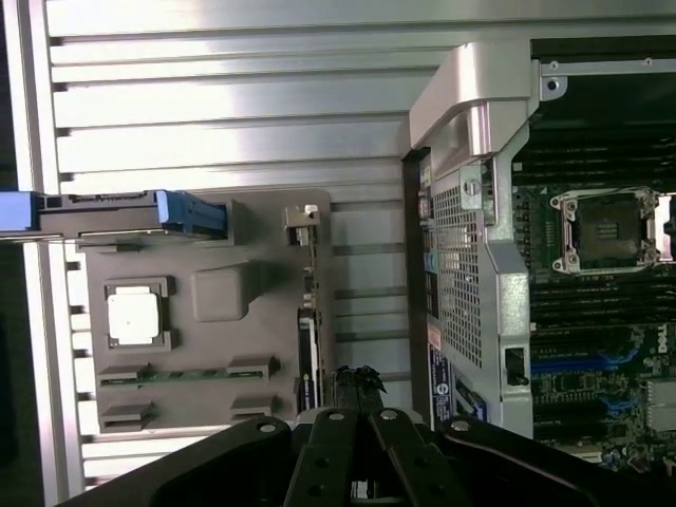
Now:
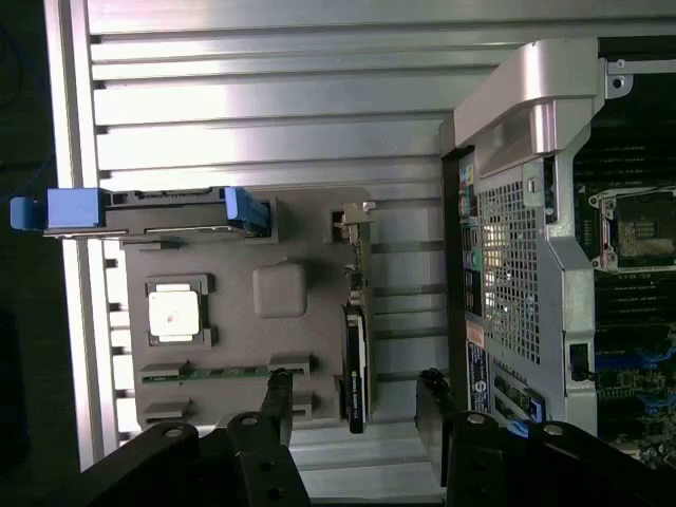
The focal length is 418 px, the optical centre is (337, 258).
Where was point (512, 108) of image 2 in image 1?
[450, 110]
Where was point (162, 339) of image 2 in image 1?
[121, 342]
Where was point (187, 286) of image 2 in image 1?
[147, 289]
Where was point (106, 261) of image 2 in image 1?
[67, 264]
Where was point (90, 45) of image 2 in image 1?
[50, 48]
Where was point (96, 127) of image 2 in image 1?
[57, 129]
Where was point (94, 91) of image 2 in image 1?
[54, 93]
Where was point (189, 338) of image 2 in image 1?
[149, 341]
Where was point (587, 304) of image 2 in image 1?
[522, 308]
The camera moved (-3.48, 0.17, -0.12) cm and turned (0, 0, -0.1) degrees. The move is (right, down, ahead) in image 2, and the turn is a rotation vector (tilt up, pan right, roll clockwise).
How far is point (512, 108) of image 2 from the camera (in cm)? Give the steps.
Match in image 1: (450, 110)
Lens distortion: small
Corrected for the turn = (450, 110) rotated by (0, 0, 0.1) degrees = (450, 110)
Disparity in x = 450 - 512 = -62 px
Pixels from centre = 450 - 337 = 113 px
Depth = (focal length * move right - pixels from centre * move ahead) / disparity = (418 * (-3.48) - 113 * (-0.12)) / (-62) = (-1454.64 - (-13.56)) / (-62) = -1441.08 / (-62) = 23.2 cm
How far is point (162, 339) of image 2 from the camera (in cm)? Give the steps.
Match in image 1: (121, 342)
Lens distortion: small
Corrected for the turn = (121, 342) rotated by (0, 0, 0.1) degrees = (121, 342)
Disparity in x = 121 - 162 = -41 px
Pixels from centre = 121 - 337 = -216 px
Depth = (focal length * move right - pixels from centre * move ahead) / disparity = (418 * (-3.48) - (-216) * (-0.12)) / (-41) = (-1454.64 - 25.92) / (-41) = -1480.56 / (-41) = 36.1 cm
